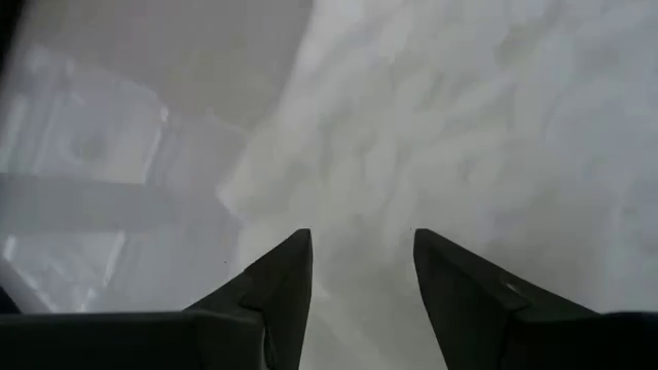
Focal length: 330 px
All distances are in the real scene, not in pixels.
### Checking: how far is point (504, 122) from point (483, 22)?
Around 0.042 metres.

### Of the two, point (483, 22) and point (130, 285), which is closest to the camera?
Point (483, 22) is nearer.

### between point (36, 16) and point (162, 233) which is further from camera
Point (36, 16), it's more distant.

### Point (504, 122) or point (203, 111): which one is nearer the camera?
It's point (504, 122).

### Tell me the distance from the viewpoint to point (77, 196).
0.231 metres.

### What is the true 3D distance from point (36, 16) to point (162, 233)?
My estimate is 0.234 metres.

